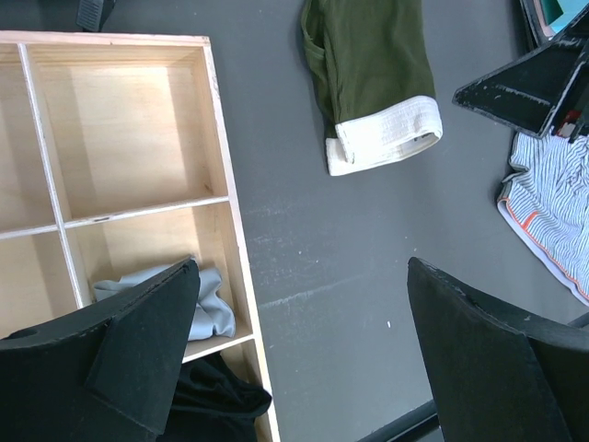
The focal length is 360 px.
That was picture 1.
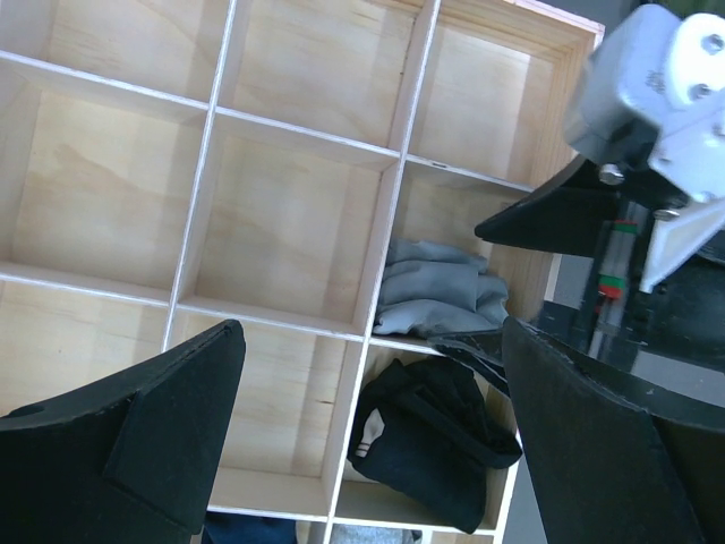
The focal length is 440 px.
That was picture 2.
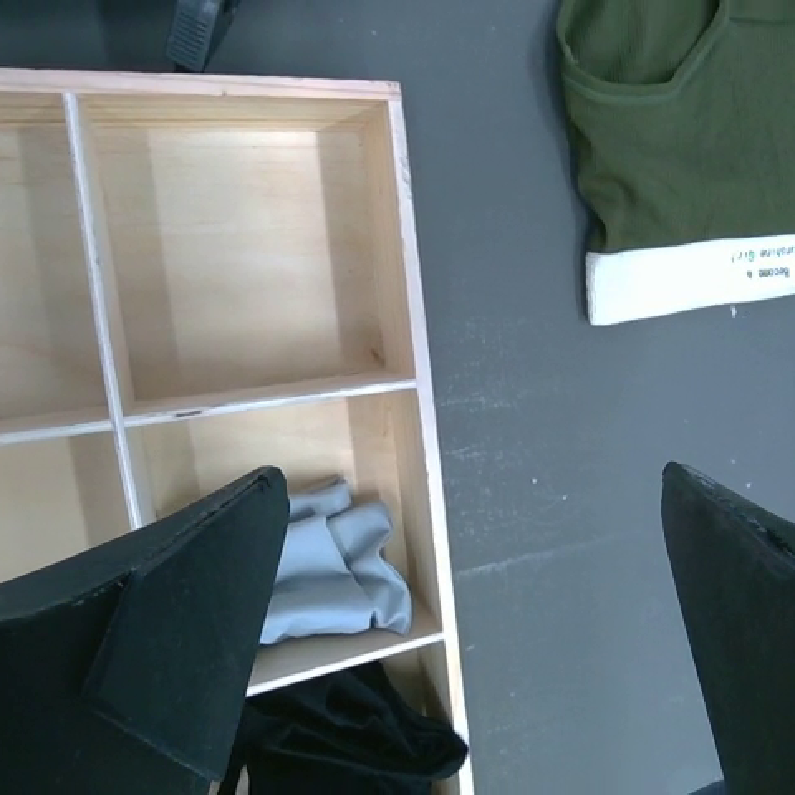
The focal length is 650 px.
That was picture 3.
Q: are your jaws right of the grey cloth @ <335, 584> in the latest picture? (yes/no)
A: yes
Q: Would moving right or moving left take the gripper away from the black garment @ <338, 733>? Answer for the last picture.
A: right
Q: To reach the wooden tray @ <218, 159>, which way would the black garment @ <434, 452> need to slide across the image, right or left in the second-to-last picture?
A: left
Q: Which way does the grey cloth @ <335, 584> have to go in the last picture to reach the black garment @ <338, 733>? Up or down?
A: down
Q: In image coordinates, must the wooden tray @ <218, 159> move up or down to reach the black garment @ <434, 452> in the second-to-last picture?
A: down
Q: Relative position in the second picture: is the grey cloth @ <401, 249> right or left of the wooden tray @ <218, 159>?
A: right
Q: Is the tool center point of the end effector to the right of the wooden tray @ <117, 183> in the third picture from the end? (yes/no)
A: yes
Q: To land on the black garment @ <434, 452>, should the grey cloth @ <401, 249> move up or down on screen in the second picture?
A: down
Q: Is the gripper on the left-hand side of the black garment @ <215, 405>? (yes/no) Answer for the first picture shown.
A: no
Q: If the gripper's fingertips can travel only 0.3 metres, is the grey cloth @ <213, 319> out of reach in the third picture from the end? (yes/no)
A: no
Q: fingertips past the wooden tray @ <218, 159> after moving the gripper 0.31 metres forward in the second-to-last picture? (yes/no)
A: yes
